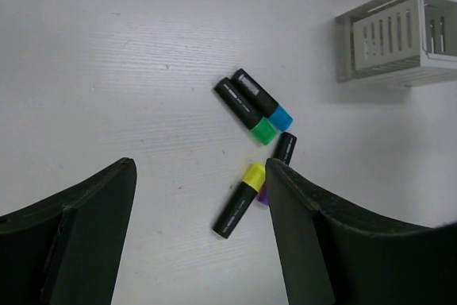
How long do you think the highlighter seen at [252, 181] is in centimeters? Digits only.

10.5

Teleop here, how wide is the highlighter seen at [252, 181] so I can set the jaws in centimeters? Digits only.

2.6

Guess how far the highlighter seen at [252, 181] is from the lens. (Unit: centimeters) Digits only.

40.5

